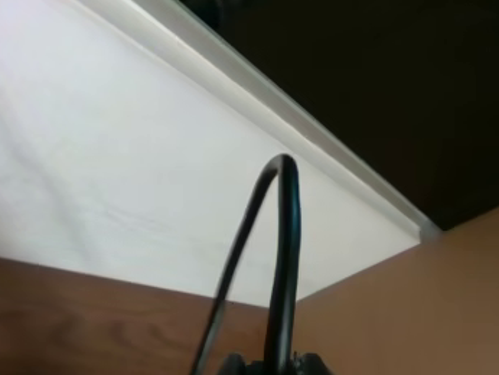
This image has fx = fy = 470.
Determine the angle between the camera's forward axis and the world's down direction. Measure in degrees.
65
